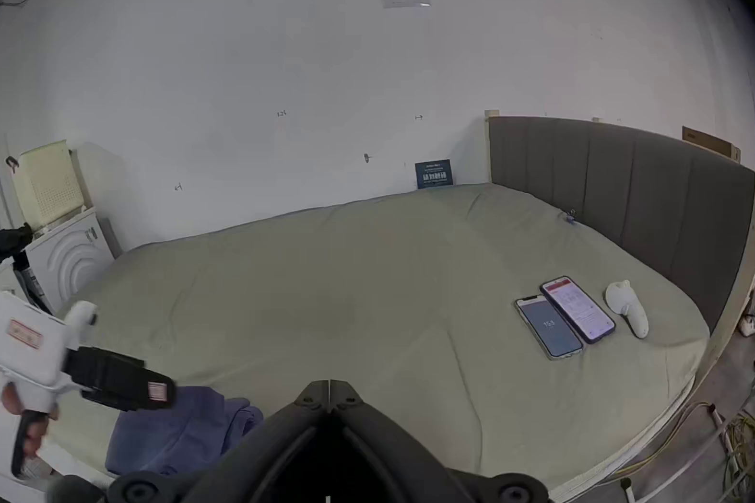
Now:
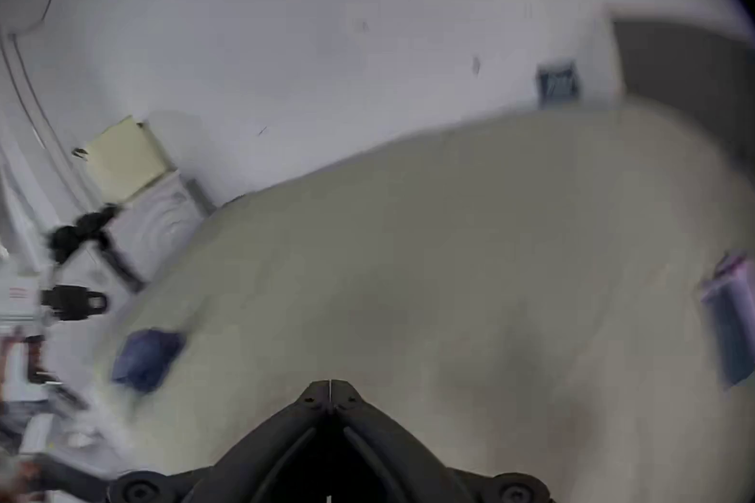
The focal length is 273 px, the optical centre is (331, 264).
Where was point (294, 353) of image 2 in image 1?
[194, 361]
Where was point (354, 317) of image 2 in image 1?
[241, 335]
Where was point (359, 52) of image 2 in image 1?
[271, 128]
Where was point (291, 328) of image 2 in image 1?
[192, 344]
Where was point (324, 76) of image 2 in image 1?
[239, 144]
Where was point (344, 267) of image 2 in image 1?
[235, 303]
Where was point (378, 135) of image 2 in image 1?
[276, 202]
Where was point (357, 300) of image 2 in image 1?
[244, 324]
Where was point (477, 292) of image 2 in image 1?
[332, 317]
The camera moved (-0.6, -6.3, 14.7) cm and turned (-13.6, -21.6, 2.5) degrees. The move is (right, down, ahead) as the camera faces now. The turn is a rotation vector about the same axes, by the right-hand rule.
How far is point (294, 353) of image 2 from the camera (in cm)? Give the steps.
Same point in image 1: (194, 361)
Lens distortion: too large to triangulate
Depth by eye ≈ 39.2 cm
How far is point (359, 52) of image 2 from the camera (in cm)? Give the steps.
Same point in image 1: (271, 128)
Lens distortion: too large to triangulate
Depth by eye ≈ 82.6 cm
